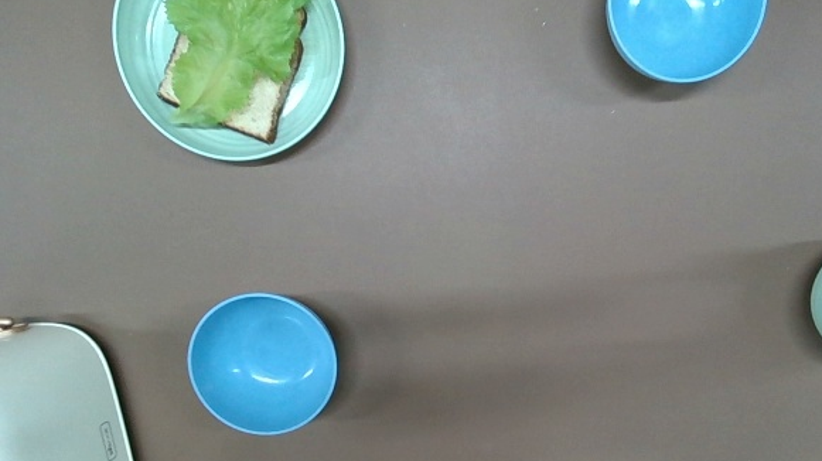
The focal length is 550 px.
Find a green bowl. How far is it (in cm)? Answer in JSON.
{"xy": [143, 31], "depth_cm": 48.4}
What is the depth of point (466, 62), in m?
0.51
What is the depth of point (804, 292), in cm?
55.4
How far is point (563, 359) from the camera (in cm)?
55.9
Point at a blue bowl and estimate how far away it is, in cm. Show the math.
Pixel: (686, 10)
Opposite edges: (607, 16), (763, 16)
Size in pixels = 763 - 607 = 156 px
Actual size ≈ 13.0 cm
Depth = focal length * actual size / size in pixels = 550 * 13.0 / 156 = 45.8 cm
